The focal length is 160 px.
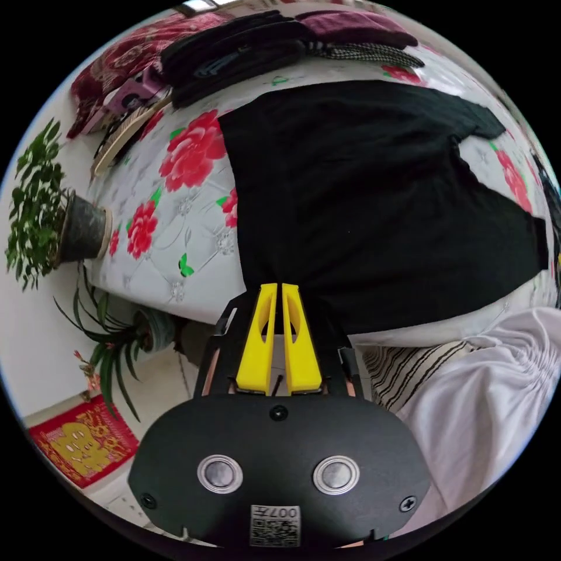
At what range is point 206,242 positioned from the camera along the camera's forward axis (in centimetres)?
24.3

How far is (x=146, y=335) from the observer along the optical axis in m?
0.737

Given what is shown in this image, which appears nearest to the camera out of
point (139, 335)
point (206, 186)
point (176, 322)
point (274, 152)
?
point (274, 152)

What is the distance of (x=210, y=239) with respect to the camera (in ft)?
0.791

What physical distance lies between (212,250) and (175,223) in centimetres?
11.8

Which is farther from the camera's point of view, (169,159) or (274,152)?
(169,159)

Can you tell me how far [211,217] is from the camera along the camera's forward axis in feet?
0.794

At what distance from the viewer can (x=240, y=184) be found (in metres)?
0.221

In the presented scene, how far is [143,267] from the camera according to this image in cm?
28.8

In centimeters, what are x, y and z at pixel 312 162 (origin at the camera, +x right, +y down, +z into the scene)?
(4.1, -16.7, 18.9)

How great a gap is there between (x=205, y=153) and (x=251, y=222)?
0.201 meters

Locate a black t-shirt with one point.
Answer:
(374, 193)

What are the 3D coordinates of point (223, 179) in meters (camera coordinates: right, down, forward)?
(-0.101, -0.177, 0.235)

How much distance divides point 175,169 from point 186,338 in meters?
0.995

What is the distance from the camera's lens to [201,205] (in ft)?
0.811

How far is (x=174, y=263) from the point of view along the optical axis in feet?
0.860

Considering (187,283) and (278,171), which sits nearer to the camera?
(278,171)

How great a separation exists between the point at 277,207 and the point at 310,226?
0.053 meters
